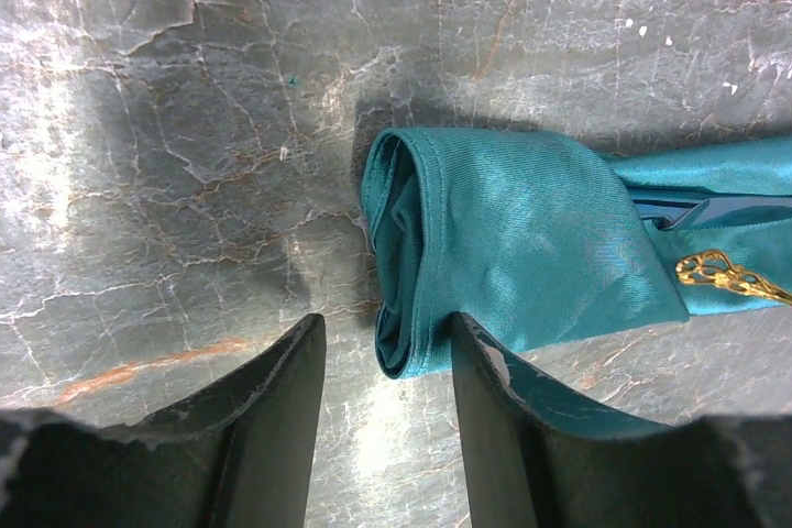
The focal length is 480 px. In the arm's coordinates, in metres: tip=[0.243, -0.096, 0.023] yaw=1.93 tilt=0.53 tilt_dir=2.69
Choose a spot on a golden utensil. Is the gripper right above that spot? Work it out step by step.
Golden utensil: at (704, 268)
Spot straight below the gripper: (386, 324)
Error right in the image ≈ 0.156 m
Error up in the image ≈ -0.018 m (as if seen from straight overhead; perspective puts the point's pixel above the landing spot)
Image right, in the arm's axes = (cos(yaw), sin(yaw)) = (cos(1.93), sin(1.93)) = (-0.352, 0.936)
Image up, in the arm's axes = (-sin(yaw), cos(yaw)) = (-0.936, -0.352)
Move = error right × image right + error up × image up = 0.156 × (-0.352, 0.936) + (-0.018) × (-0.936, -0.352) = (-0.038, 0.152) m
Target = tip + move = (0.243, -0.096) + (-0.038, 0.152) = (0.205, 0.056) m
Length of the move = √((-0.038)² + 0.152²) = 0.157 m
Lined up (within 0.02 m)? 0.157 ≥ 0.02, so no
